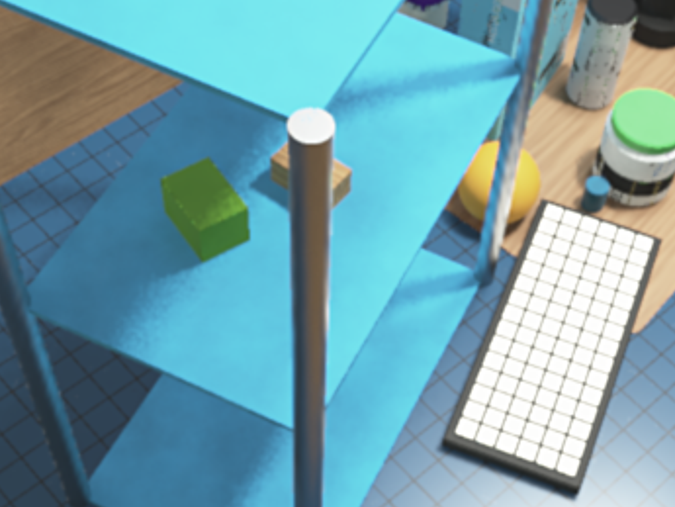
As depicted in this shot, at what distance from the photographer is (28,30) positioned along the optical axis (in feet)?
8.73

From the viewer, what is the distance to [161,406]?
1154 millimetres

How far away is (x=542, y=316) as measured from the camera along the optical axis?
3.960 feet

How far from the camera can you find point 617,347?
118.8 cm

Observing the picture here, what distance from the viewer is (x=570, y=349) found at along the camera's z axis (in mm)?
1182

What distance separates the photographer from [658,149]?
1.23m

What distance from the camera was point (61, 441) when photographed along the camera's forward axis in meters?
1.00

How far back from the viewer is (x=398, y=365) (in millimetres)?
1184

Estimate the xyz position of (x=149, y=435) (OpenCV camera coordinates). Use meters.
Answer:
(-0.164, 0.160, 1.137)

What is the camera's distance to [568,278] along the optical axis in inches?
48.40
